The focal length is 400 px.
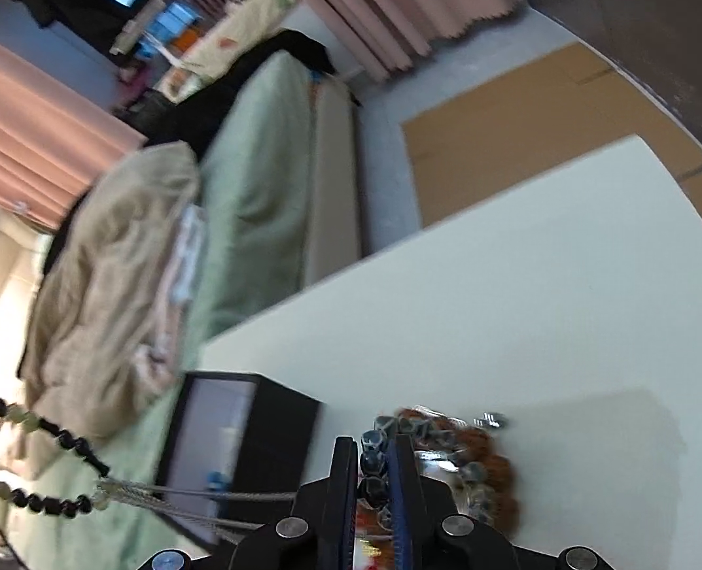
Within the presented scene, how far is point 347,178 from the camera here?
104.0 centimetres

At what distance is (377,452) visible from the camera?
11.8 cm

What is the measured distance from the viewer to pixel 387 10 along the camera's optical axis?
1.223m

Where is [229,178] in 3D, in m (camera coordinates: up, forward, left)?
(0.195, 0.685, 0.215)

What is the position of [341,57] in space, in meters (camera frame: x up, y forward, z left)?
(0.918, 1.434, 0.045)

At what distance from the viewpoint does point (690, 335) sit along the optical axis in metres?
0.135

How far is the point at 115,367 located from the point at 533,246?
49.5 centimetres

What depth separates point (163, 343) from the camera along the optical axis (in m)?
0.474

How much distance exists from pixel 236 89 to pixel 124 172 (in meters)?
0.522

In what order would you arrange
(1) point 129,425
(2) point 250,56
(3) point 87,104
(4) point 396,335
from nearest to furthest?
(4) point 396,335 → (1) point 129,425 → (2) point 250,56 → (3) point 87,104

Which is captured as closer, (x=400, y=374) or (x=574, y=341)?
(x=574, y=341)

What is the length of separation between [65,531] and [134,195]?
2.083 ft

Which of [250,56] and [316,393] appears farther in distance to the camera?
[250,56]

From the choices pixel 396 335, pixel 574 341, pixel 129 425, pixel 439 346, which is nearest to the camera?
pixel 574 341

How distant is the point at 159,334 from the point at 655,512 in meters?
0.528

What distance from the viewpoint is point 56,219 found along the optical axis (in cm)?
190.3

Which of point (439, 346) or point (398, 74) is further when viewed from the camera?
point (398, 74)

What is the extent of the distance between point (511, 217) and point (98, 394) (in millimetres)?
508

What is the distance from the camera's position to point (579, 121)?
808mm

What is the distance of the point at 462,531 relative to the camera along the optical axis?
0.068 meters

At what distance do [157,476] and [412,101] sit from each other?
1.386 meters

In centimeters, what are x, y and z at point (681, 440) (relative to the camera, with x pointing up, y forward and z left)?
(-5.9, 11.8, -14.0)

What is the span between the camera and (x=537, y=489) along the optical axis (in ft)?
0.498
